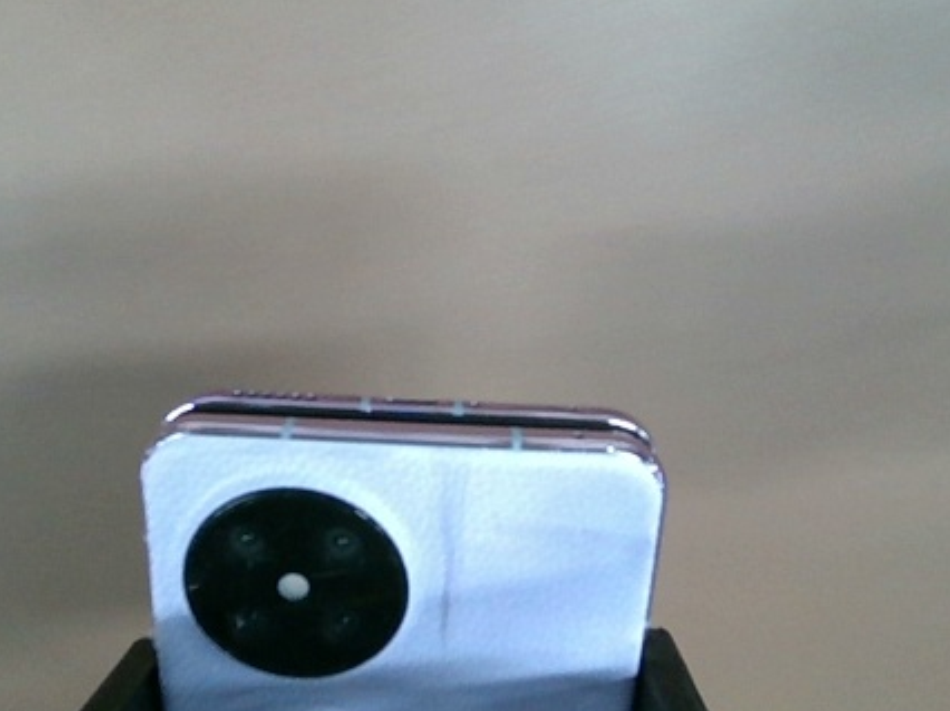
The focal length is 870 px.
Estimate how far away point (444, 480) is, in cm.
11.7
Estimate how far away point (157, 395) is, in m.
0.28
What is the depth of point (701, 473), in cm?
30.1
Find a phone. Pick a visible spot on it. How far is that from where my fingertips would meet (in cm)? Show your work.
Where the fingertips would meet: pixel (403, 656), depth: about 16.4 cm
Phone: pixel (402, 589), depth: about 12.0 cm
Forward = object depth - fingertip depth = 12.0 - 16.4 = -4.4 cm
Right of the fingertips: about 0.3 cm
Down from the fingertips: about -2.5 cm
Straight-line distance = sqrt(forward^2 + right^2 + down^2) = sqrt((-4.4)^2 + 0.3^2 + (-2.5)^2) = 5.1 cm
